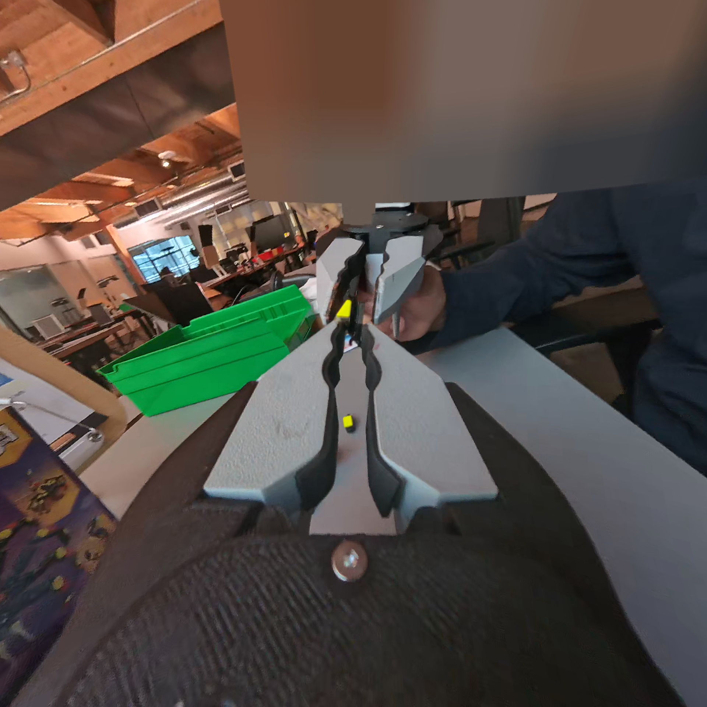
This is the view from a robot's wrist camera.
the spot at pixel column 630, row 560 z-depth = 0.13 m
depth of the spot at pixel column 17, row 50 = 2.93 m
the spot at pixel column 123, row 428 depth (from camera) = 0.34 m
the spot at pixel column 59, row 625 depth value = 0.18 m
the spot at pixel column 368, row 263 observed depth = 0.25 m
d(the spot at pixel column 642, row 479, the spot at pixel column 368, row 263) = 0.23 m
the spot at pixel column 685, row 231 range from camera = 0.21 m
